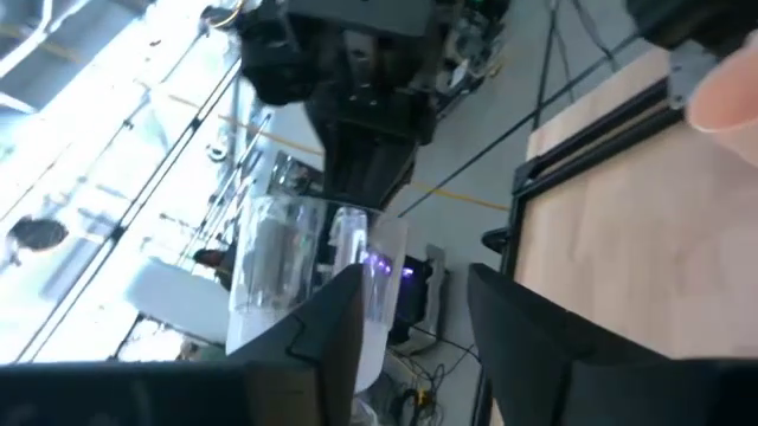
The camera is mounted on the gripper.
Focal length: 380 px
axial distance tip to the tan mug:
27.0 cm
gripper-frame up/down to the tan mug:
up 2.9 cm
